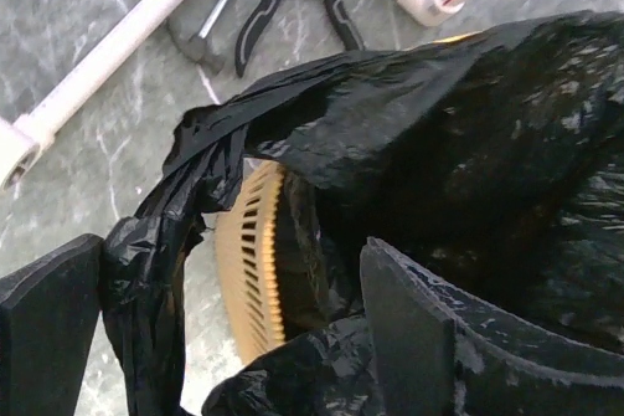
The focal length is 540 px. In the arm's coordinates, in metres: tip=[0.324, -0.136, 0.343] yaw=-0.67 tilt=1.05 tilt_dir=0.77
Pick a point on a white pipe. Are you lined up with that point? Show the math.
White pipe: at (40, 123)
Spot straight below the gripper: (164, 257)
Error right in the image ≈ -0.104 m
Error up in the image ≈ 0.106 m
Image right, in the arm's axes = (cos(yaw), sin(yaw)) = (cos(-0.67), sin(-0.67)) = (0.784, -0.621)
Image up, in the arm's axes = (-sin(yaw), cos(yaw)) = (0.621, 0.784)
Move = error right × image right + error up × image up = -0.104 × (0.784, -0.621) + 0.106 × (0.621, 0.784) = (-0.016, 0.148) m
New position = tip + move = (0.324, -0.136) + (-0.016, 0.148) = (0.308, 0.012) m
Length of the move = √((-0.016)² + 0.148²) = 0.149 m
Lined up (within 0.02 m)? 0.149 ≥ 0.02, so no
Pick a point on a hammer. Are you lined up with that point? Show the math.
Hammer: at (194, 44)
Spot straight below the gripper: (164, 257)
Error right in the image ≈ 0.018 m
Error up in the image ≈ 0.189 m
Image right, in the arm's axes = (cos(yaw), sin(yaw)) = (cos(-0.67), sin(-0.67)) = (0.784, -0.621)
Image up, in the arm's axes = (-sin(yaw), cos(yaw)) = (0.621, 0.784)
Move = error right × image right + error up × image up = 0.018 × (0.784, -0.621) + 0.189 × (0.621, 0.784) = (0.131, 0.137) m
New position = tip + move = (0.324, -0.136) + (0.131, 0.137) = (0.455, 0.001) m
Length of the move = √(0.131² + 0.137²) = 0.190 m
Lined up (within 0.02 m)? 0.190 ≥ 0.02, so no
